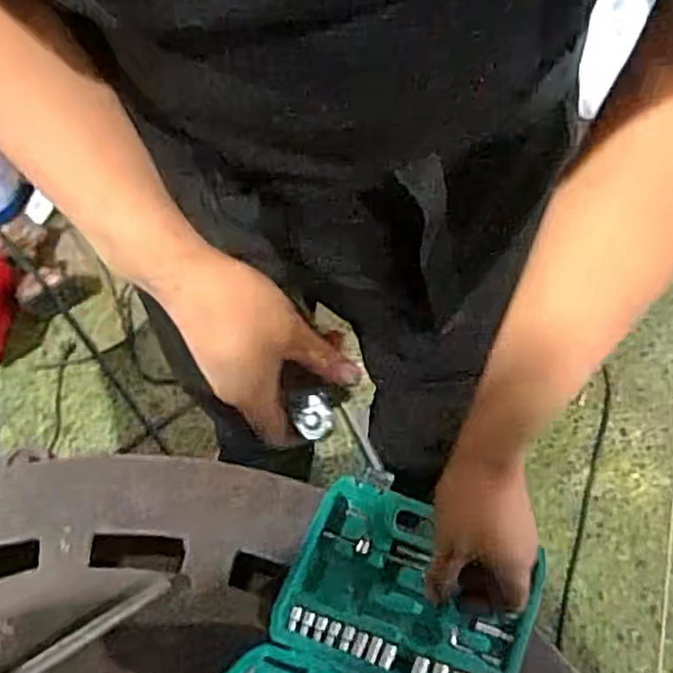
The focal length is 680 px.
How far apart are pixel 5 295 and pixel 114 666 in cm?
105.0

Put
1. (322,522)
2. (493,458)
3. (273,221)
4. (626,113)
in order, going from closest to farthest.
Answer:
(626,113)
(493,458)
(273,221)
(322,522)

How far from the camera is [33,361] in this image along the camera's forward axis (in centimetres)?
147.5

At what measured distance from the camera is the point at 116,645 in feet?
2.216

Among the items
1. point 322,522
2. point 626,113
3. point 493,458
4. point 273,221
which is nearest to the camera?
point 626,113

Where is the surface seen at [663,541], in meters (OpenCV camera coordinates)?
(0.586, 0.366, 1.151)

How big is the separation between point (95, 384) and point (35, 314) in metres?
0.219

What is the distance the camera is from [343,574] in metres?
0.682

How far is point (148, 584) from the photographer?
698mm

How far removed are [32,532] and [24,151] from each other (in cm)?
51.3

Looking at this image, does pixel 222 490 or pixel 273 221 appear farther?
pixel 222 490

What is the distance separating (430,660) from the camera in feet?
2.040

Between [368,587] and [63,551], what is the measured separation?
34.1 centimetres

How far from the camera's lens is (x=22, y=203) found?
167.9 centimetres

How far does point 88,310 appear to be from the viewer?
153.4 cm

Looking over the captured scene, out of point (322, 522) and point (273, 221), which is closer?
point (273, 221)

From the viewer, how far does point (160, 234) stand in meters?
0.409

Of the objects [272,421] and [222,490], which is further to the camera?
[222,490]

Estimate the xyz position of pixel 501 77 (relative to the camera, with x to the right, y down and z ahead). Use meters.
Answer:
(0.084, -0.126, 0.368)

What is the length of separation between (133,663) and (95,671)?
42 millimetres

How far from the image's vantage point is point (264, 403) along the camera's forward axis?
44.8 cm

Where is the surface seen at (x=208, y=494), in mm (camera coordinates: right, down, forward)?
(-140, 177, 742)

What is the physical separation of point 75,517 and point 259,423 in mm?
420
